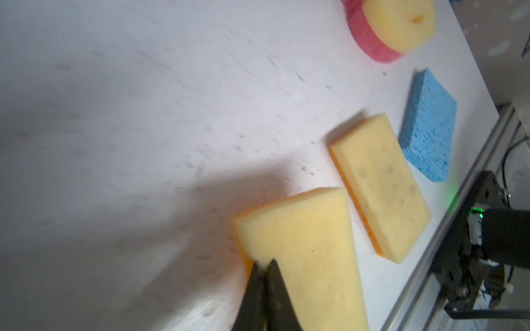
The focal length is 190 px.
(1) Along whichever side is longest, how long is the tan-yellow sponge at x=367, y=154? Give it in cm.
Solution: 11.9 cm
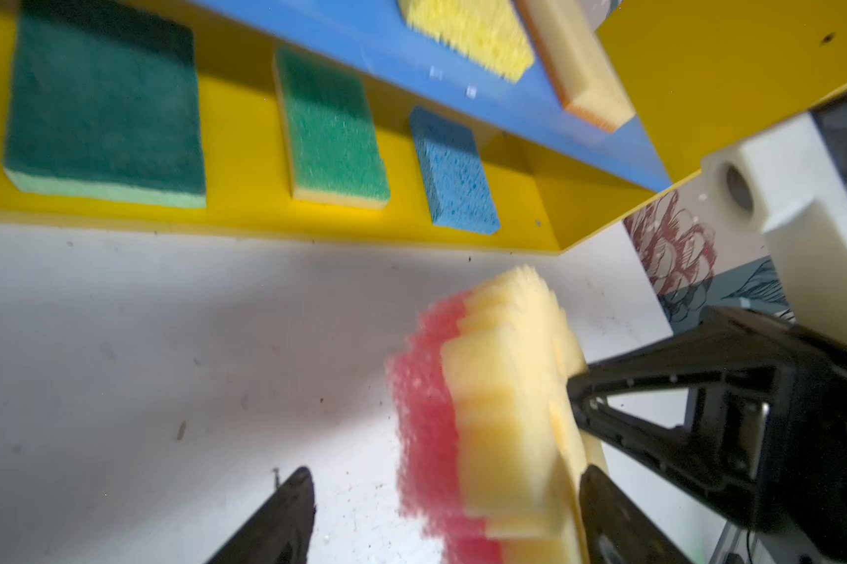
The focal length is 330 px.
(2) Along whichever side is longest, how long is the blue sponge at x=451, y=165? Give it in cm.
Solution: 12.2 cm
